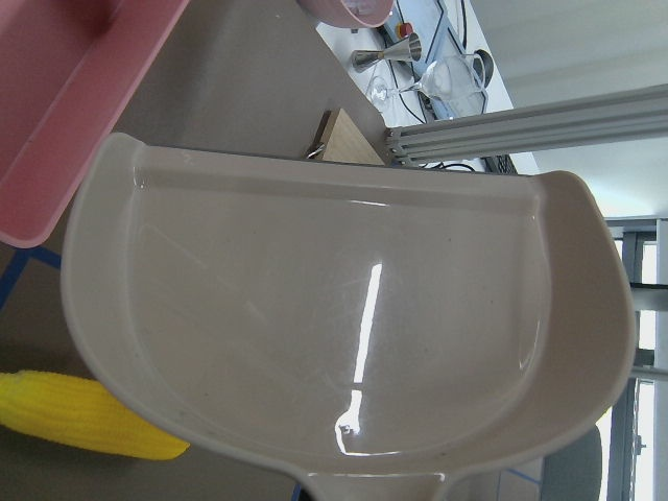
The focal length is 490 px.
[request] Can you estimate how far the spot at pixel (90, 418) is from the spot at pixel (108, 160)? Report lengths in centimetres. Use a full sentence.
[reply] In the real scene, the spot at pixel (108, 160) and the spot at pixel (90, 418) are separated by 18.9 centimetres, point to point.
[request] Could you check which is nearer to the camera, the spot at pixel (90, 418) or the spot at pixel (530, 218)? Use a full sentence.
[reply] In the comparison between the spot at pixel (90, 418) and the spot at pixel (530, 218), the closer to the camera is the spot at pixel (530, 218).
[request] Looking at this photo, what's the depth of the spot at pixel (555, 342)? Report lengths in centimetres. Use a full sentence.
[reply] The distance from the camera to the spot at pixel (555, 342) is 24.1 centimetres.
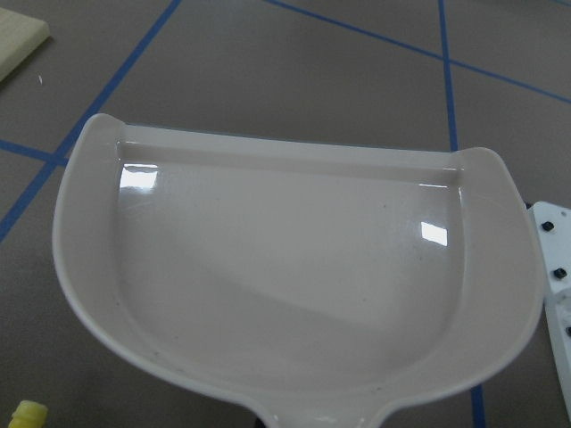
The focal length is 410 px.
[request] Can you estimate how far the spot at pixel (534, 62) is from the spot at pixel (428, 63)? Report lengths in centimetres. Use a full sentence.
[reply] In the real scene, the spot at pixel (428, 63) and the spot at pixel (534, 62) are separated by 24.1 centimetres, point to point.
[request] Could you check which is nearer to the camera, the spot at pixel (99, 28) or the spot at pixel (534, 62)? Use a full sentence.
[reply] In the comparison between the spot at pixel (99, 28) and the spot at pixel (534, 62), the closer to the camera is the spot at pixel (99, 28).
[request] Looking at this photo, what's the depth of the spot at pixel (17, 307)? Report lengths in centimetres. Use a full sentence.
[reply] The distance from the camera to the spot at pixel (17, 307) is 30.0 centimetres.
